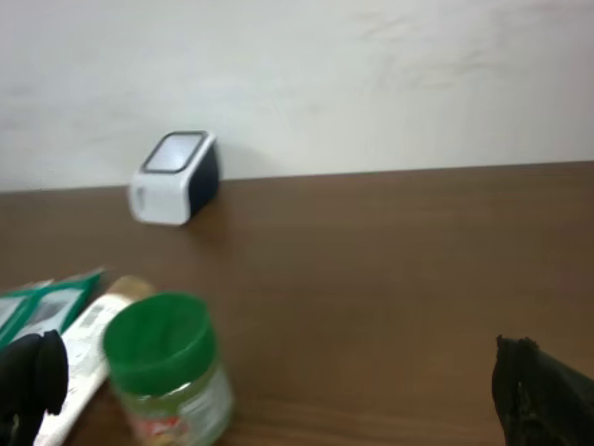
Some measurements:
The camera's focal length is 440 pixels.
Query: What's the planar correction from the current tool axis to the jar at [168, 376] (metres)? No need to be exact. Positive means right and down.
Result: [-0.06, 0.12]
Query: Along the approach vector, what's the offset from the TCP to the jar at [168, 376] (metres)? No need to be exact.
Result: 0.11
